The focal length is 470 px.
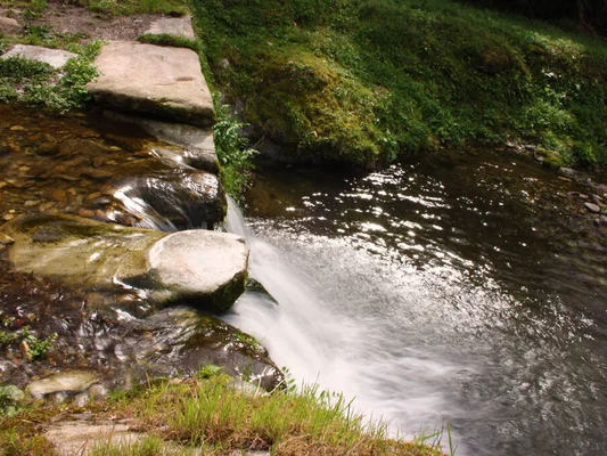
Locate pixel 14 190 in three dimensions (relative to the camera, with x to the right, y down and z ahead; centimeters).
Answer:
(-271, -35, 445)

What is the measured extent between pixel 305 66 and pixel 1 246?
664cm

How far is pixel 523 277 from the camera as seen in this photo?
6.34 m

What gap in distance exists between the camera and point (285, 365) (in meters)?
3.98

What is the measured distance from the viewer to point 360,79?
10.2m

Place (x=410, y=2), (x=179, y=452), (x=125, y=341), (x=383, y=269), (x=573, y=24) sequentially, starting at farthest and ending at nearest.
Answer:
(x=573, y=24)
(x=410, y=2)
(x=383, y=269)
(x=125, y=341)
(x=179, y=452)

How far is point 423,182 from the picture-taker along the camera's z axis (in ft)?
28.1

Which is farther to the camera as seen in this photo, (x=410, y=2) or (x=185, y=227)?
(x=410, y=2)

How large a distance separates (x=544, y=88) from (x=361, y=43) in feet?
17.4

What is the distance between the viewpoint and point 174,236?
410cm

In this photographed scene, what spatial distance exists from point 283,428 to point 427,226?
17.9 feet

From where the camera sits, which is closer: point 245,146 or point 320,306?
point 320,306

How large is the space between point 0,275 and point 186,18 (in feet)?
25.1

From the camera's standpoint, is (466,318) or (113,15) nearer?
(466,318)

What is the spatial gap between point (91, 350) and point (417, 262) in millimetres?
4332

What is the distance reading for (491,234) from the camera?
7306mm

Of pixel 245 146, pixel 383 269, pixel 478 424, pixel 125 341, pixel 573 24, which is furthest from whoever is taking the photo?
pixel 573 24

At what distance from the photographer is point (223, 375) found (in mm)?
2958

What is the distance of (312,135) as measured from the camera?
27.0 ft

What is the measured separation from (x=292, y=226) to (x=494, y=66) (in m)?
8.95

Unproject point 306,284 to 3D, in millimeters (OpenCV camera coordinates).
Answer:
(41, 669, 5570)

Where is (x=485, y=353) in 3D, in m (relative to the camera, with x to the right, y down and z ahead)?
(1.91, 1.32, 4.90)

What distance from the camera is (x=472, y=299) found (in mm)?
5718
